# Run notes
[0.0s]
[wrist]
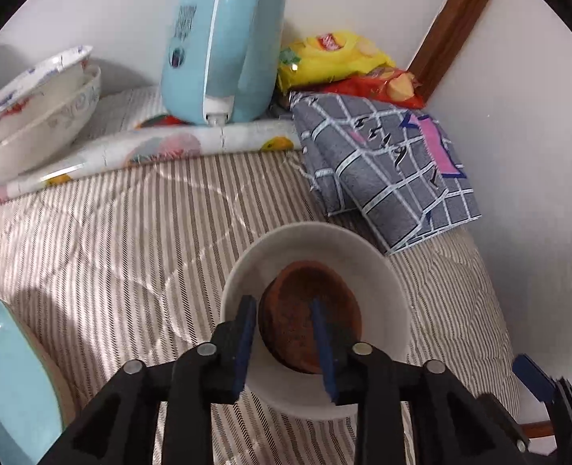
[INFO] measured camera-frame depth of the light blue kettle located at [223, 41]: 5.5 inches
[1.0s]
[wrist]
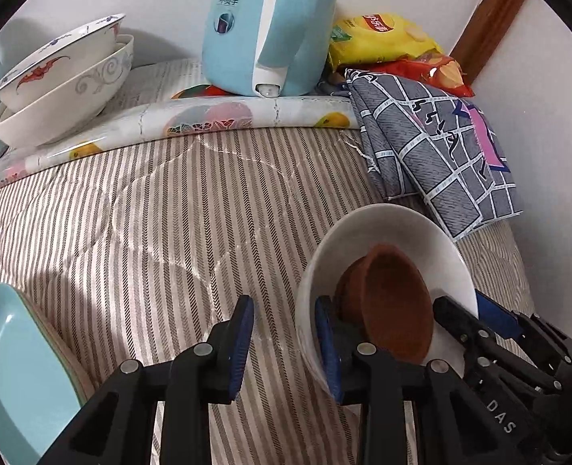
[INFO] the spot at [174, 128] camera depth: 7.4 inches
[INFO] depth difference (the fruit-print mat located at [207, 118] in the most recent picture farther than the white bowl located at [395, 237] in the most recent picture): 1.7 inches
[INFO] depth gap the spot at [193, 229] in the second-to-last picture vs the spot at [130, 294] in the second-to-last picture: 1.7 inches
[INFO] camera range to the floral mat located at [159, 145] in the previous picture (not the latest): 8.2 inches
